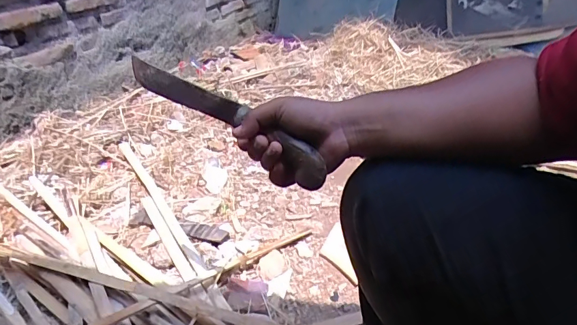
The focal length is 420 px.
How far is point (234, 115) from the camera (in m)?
0.504
